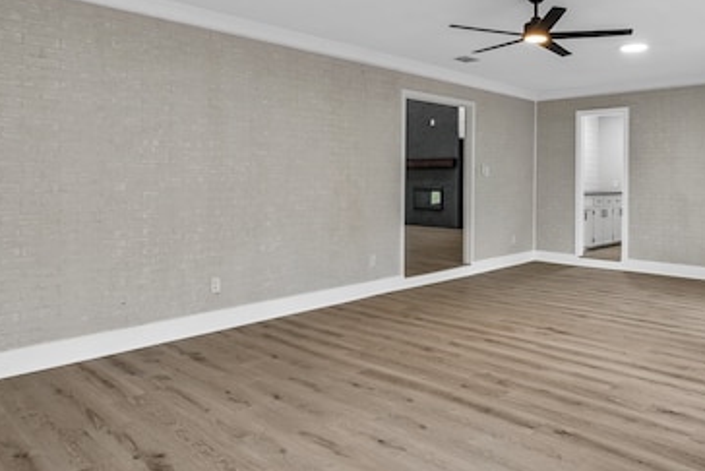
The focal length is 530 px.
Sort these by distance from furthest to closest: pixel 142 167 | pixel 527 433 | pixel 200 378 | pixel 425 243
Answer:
pixel 425 243
pixel 142 167
pixel 200 378
pixel 527 433

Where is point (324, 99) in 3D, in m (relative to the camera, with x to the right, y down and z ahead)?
(-0.25, -1.36, 5.23)

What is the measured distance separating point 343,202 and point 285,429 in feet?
9.79

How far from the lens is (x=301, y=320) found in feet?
16.2

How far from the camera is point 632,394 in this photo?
2.90 metres

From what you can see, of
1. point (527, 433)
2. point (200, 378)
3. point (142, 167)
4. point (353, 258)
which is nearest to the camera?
point (527, 433)

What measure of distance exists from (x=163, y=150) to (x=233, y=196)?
678 mm

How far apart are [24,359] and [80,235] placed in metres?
0.82

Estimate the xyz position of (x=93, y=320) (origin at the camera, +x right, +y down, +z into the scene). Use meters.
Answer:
(-1.73, 0.55, 4.18)

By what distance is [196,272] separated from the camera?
462cm

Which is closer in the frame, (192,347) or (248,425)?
(248,425)

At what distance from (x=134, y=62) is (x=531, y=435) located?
12.2ft

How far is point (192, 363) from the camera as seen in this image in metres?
3.94

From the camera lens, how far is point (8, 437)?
9.82ft

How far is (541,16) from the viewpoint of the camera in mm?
3859

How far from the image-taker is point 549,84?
6.83 meters

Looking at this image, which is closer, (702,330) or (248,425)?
(248,425)

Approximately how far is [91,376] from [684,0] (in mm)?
4788

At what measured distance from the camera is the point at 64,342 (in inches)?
160

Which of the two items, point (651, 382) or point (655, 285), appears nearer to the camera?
point (651, 382)

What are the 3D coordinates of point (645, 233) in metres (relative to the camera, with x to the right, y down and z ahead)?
(3.97, -0.01, 6.54)

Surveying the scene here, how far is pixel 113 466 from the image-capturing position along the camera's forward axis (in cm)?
261

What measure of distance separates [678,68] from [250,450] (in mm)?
5884
